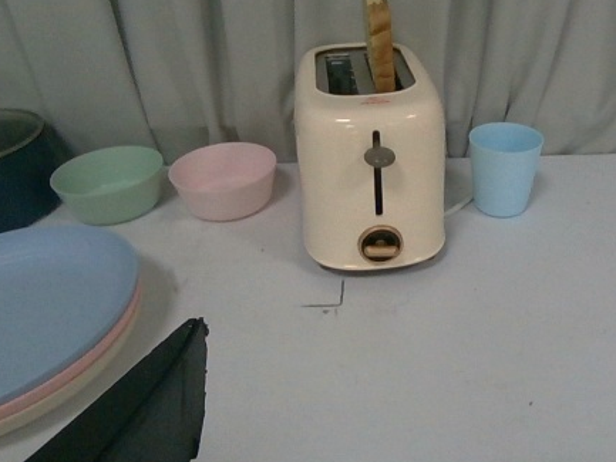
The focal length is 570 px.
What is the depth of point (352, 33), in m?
0.63
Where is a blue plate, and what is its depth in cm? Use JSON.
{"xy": [16, 304], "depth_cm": 49.7}
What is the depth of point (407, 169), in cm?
47.1
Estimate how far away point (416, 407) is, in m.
0.40
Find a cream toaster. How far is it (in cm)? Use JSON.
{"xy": [370, 145], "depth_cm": 45.7}
